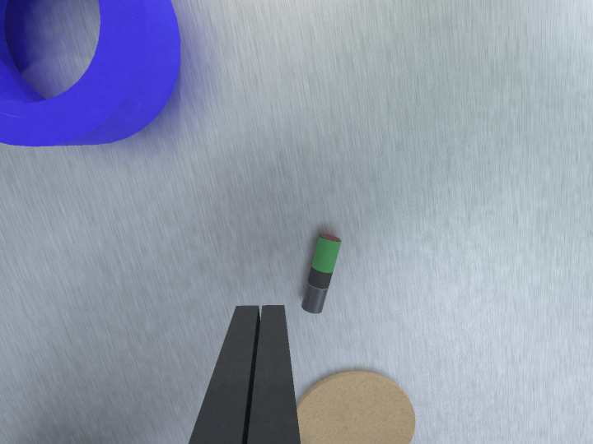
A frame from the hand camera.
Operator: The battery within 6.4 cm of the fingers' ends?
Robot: no
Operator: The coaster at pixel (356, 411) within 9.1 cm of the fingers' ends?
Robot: no
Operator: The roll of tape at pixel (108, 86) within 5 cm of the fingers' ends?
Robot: no
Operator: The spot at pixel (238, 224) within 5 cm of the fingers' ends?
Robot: no
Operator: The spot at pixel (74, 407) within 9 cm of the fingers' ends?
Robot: no
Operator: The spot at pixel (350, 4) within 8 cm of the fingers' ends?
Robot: no
